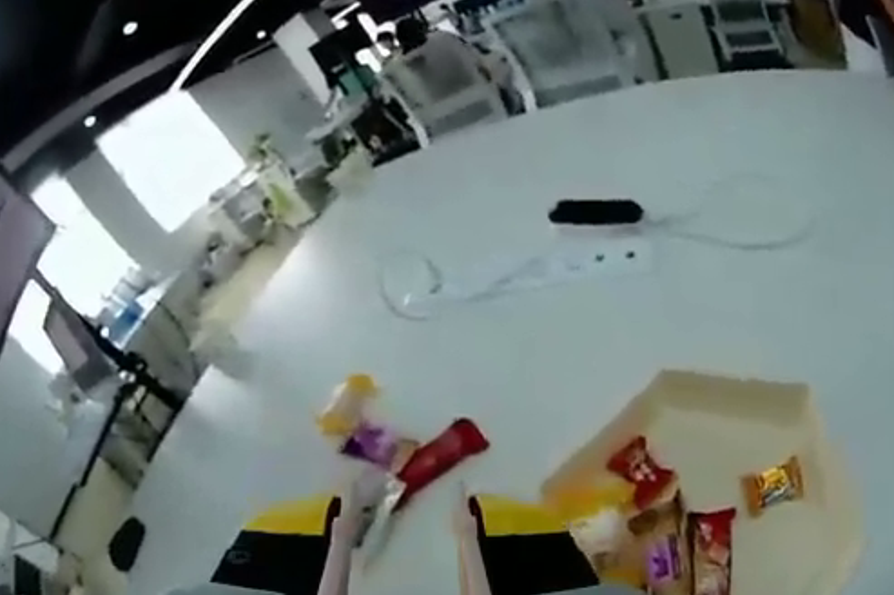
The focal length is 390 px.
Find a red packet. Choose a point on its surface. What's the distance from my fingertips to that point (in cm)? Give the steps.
Where the fingertips would meet: at (437, 475), depth: about 12.8 cm
Red packet: at (461, 441), depth: about 29.2 cm
Forward = object depth - fingertip depth = 29.2 - 12.8 = 16.4 cm
Right of the fingertips: about 3.3 cm
Down from the fingertips: about 4.2 cm
Distance = sqrt(forward^2 + right^2 + down^2) = sqrt(16.4^2 + 3.3^2 + 4.2^2) = 17.2 cm
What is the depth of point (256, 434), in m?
0.458
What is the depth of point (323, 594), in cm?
5.7
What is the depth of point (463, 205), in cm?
60.1
